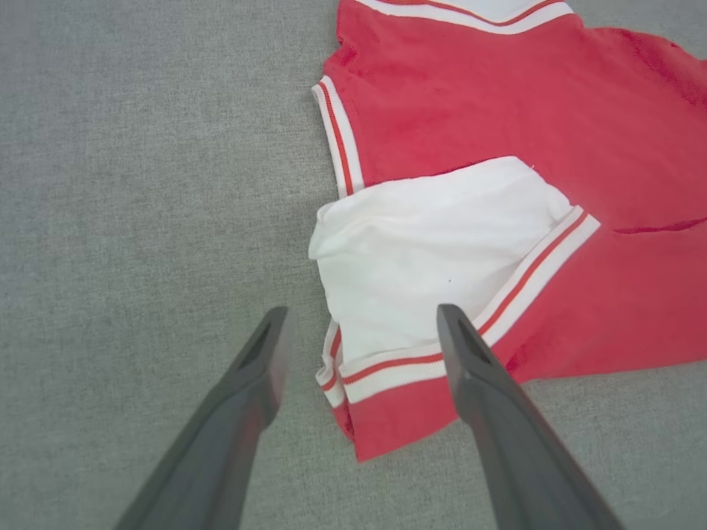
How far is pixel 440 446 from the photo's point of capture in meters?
0.19

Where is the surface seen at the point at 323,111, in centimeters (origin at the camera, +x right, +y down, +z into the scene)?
(-1.7, -8.6, 20.3)

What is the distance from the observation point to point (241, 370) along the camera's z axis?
0.267 ft

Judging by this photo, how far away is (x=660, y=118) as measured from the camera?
0.24 meters

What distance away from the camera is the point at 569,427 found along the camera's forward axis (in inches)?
7.73

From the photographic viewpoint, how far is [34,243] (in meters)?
0.18

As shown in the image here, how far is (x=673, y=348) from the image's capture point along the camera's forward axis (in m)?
0.21

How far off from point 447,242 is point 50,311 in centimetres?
19.3

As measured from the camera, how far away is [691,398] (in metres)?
0.21

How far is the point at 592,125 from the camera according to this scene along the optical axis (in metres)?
0.23

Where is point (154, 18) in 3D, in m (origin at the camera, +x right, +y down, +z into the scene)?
(-0.124, -0.154, 0.224)

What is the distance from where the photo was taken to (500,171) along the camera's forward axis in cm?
19.5

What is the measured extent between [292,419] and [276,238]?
9.0 cm

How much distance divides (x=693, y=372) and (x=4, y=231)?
0.39 meters

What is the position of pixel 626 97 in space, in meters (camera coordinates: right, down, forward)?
(0.186, -0.115, 0.234)

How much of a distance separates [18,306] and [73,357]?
0.04 metres

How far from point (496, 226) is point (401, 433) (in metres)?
0.11

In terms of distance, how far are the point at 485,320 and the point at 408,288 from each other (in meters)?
0.04
